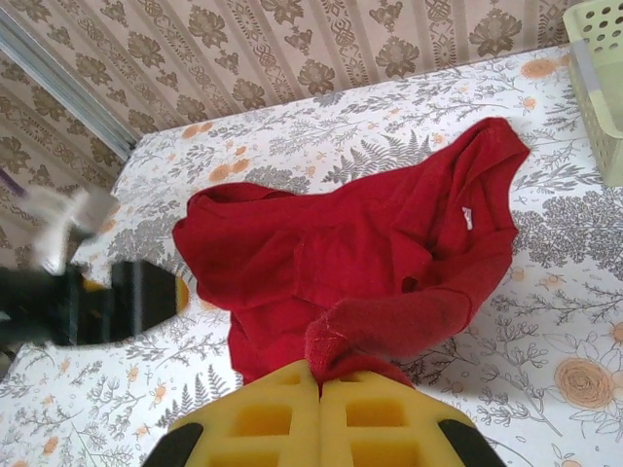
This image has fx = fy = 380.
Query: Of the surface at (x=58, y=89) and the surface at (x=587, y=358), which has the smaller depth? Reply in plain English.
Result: the surface at (x=587, y=358)
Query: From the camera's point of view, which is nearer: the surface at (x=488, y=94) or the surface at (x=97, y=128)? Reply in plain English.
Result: The surface at (x=488, y=94), by the look of it.
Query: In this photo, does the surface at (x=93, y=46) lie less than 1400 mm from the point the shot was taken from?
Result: yes
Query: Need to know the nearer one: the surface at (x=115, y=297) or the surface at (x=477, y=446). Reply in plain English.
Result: The surface at (x=477, y=446) is closer to the camera.
